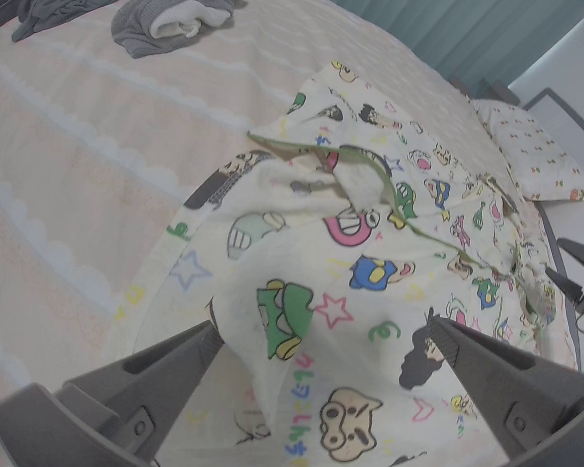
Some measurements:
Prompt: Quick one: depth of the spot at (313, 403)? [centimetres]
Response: The camera sees the spot at (313, 403) at a depth of 10.4 cm.

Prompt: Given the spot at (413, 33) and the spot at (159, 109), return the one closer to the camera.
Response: Comparing how far the spot at (413, 33) and the spot at (159, 109) are from the camera, the nearer is the spot at (159, 109).

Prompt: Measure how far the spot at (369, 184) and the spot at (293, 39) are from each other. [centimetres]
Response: A straight line from the spot at (369, 184) to the spot at (293, 39) would be 33.1 cm long.

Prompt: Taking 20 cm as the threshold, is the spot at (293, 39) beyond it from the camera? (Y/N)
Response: Y

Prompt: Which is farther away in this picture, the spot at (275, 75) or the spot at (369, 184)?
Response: Comparing how far the spot at (275, 75) and the spot at (369, 184) are from the camera, the farther is the spot at (275, 75).

